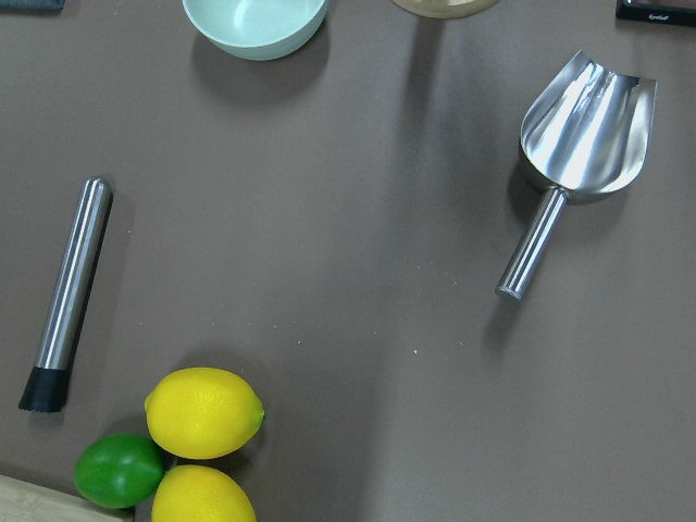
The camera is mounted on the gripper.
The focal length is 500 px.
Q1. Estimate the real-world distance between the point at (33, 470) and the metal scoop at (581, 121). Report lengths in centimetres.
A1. 54.3

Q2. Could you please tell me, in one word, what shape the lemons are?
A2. Oval

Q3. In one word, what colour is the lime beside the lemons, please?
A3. Green

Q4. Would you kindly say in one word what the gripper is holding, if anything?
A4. Nothing

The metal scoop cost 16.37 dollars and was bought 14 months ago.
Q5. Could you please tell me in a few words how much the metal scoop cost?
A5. 16.37 dollars

